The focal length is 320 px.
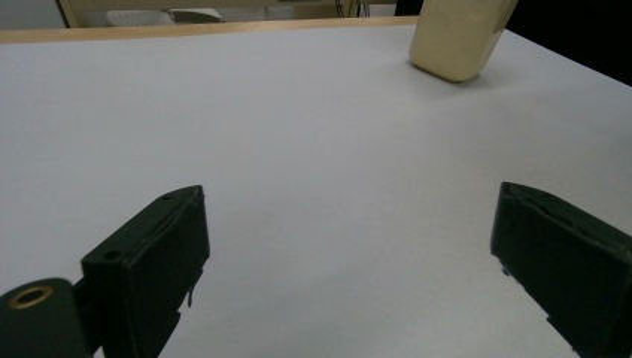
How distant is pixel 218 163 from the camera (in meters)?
0.234

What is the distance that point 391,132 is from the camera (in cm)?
29.0

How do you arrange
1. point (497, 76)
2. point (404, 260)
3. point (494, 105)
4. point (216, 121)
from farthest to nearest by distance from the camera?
point (497, 76)
point (494, 105)
point (216, 121)
point (404, 260)

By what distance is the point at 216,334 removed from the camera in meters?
0.150

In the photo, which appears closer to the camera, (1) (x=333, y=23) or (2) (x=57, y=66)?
(2) (x=57, y=66)

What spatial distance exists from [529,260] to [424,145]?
21.2cm

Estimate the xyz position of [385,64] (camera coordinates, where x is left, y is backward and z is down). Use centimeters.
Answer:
(-8.4, -39.6, -14.0)

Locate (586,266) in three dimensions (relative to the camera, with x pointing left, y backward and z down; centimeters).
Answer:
(-5.4, -6.4, 1.7)

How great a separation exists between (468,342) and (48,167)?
0.894 ft

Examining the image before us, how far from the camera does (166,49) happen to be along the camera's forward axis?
1.157 feet

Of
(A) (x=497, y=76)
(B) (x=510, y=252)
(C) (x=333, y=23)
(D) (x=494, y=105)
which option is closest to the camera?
(B) (x=510, y=252)

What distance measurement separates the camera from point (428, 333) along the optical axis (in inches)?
6.39

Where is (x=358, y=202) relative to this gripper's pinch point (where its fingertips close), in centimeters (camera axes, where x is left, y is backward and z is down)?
(-1.9, -11.0, 0.8)

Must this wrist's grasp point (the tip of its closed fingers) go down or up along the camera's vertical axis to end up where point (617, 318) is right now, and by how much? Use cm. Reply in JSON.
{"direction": "down", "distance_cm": 1.8}

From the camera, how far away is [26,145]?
0.732 ft

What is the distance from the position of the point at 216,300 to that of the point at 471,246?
0.514 ft

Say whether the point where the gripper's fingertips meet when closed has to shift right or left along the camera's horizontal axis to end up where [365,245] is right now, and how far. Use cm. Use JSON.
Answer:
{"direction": "right", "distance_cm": 2.1}

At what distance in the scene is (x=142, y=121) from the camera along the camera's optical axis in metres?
0.258

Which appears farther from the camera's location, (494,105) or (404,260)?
(494,105)

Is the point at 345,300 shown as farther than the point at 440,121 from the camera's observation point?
No

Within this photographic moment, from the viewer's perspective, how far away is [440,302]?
17.6cm

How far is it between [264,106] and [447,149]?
0.550 feet

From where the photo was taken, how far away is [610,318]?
6.1 cm

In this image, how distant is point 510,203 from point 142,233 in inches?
3.45

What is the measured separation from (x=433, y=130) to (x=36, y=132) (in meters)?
0.320

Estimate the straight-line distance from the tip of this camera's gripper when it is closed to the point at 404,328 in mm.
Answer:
91

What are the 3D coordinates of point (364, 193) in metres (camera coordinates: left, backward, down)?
(-0.034, -0.229, 0.010)
